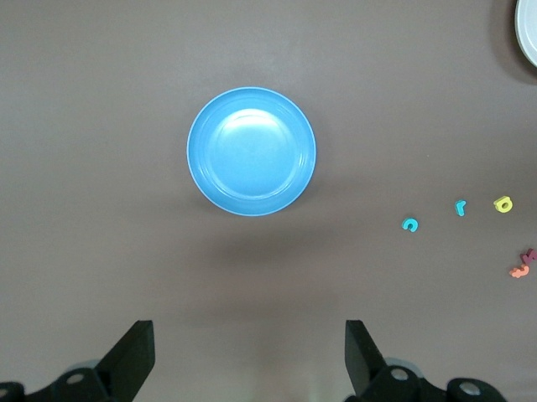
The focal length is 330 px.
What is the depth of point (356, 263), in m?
0.572
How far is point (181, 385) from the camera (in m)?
0.626
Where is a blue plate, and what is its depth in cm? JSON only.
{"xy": [252, 151], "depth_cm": 51.6}
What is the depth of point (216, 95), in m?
0.498
